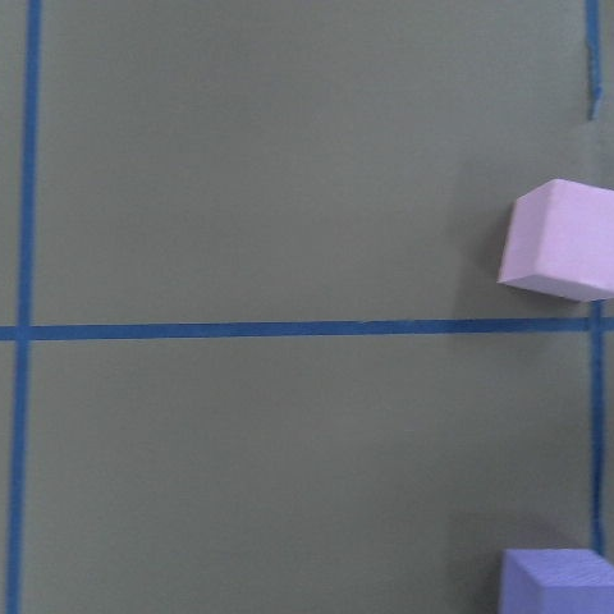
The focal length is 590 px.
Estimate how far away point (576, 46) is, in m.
0.422
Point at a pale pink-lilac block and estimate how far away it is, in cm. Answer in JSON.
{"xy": [577, 236], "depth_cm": 35.6}
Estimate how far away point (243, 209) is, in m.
0.405
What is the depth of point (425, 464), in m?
0.406
